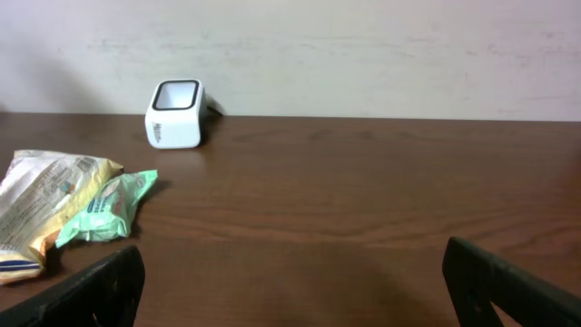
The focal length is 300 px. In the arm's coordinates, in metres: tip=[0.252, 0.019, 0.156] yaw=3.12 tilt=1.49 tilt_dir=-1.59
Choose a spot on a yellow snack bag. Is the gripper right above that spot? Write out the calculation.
Yellow snack bag: at (53, 182)
Going straight down, the gripper lands: below the image
Offset right in the image ≈ -0.272 m
Offset up in the image ≈ 0.211 m
Image right, in the arm's axes = (cos(yaw), sin(yaw)) = (cos(3.12), sin(3.12)) = (-1.000, 0.022)
Image up, in the arm's axes = (-sin(yaw), cos(yaw)) = (-0.022, -1.000)
Move = offset right × image right + offset up × image up = -0.272 × (-1.000, 0.022) + 0.211 × (-0.022, -1.000) = (0.267, -0.217) m
Target = tip + move = (0.252, 0.019) + (0.267, -0.217) = (0.519, -0.198) m
Distance to move = √(0.267² + (-0.217)²) = 0.344 m
Lined up (within 0.02 m)? 0.344 ≥ 0.02, so no
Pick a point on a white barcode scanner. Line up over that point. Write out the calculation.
White barcode scanner: at (176, 113)
Going straight down, the gripper lands: below the image
Offset right in the image ≈ -0.183 m
Offset up in the image ≈ 0.381 m
Image right, in the arm's axes = (cos(yaw), sin(yaw)) = (cos(3.12), sin(3.12)) = (-1.000, 0.022)
Image up, in the arm's axes = (-sin(yaw), cos(yaw)) = (-0.022, -1.000)
Move = offset right × image right + offset up × image up = -0.183 × (-1.000, 0.022) + 0.381 × (-0.022, -1.000) = (0.175, -0.385) m
Target = tip + move = (0.252, 0.019) + (0.175, -0.385) = (0.427, -0.366) m
Distance to move = √(0.175² + (-0.385)²) = 0.423 m
Lined up before moving (within 0.02 m)? 0.423 ≥ 0.02, so no
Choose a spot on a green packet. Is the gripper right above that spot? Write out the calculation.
Green packet: at (102, 222)
Going straight down, the gripper lands: below the image
Offset right in the image ≈ -0.198 m
Offset up in the image ≈ 0.167 m
Image right, in the arm's axes = (cos(yaw), sin(yaw)) = (cos(3.12), sin(3.12)) = (-1.000, 0.022)
Image up, in the arm's axes = (-sin(yaw), cos(yaw)) = (-0.022, -1.000)
Move = offset right × image right + offset up × image up = -0.198 × (-1.000, 0.022) + 0.167 × (-0.022, -1.000) = (0.194, -0.171) m
Target = tip + move = (0.252, 0.019) + (0.194, -0.171) = (0.446, -0.152) m
Distance to move = √(0.194² + (-0.171)²) = 0.259 m
Lined up (within 0.02 m)? 0.259 ≥ 0.02, so no
